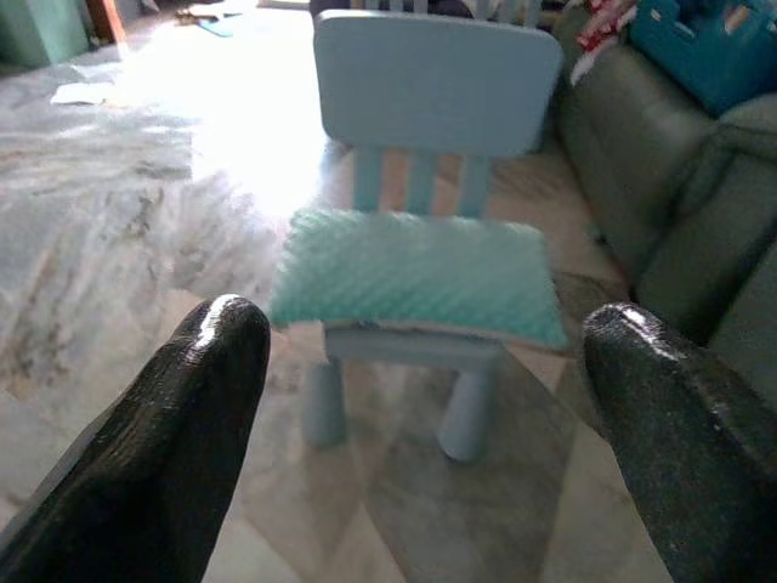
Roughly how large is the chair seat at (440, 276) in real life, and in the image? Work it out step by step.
Real size: about 41.5 cm
Opposite edges: (280, 264), (553, 286)
Apparent size = sqrt((553 - 280)^2 + (286 - 264)^2) = 274 px
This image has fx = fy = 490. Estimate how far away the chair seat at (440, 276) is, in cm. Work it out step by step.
Depth = focal length * real size / apparent size = 490 * 41.5 / 274 = 74.2 cm
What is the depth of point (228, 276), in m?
1.24
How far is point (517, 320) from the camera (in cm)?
70.6
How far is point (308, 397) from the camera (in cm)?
86.6
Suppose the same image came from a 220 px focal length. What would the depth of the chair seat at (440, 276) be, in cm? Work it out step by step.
Depth = focal length * real size / apparent size = 220 * 41.5 / 274 = 33.3 cm
